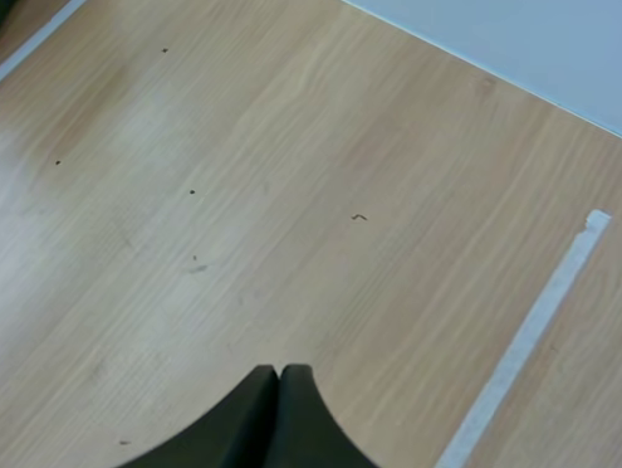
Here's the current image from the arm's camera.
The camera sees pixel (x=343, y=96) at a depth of 36.4 centimetres.
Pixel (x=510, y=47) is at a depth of 35.7 centimetres.
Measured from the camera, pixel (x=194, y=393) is 29.8 centimetres away.
